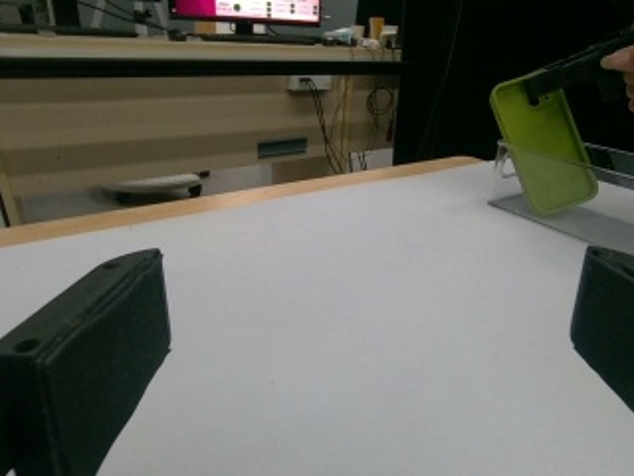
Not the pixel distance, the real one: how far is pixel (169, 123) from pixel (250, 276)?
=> 121 cm.
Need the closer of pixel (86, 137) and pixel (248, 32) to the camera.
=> Pixel (86, 137).
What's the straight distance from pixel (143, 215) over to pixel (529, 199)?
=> 42 cm.
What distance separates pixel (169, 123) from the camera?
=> 139 cm.
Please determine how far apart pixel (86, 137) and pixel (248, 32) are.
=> 87 cm.
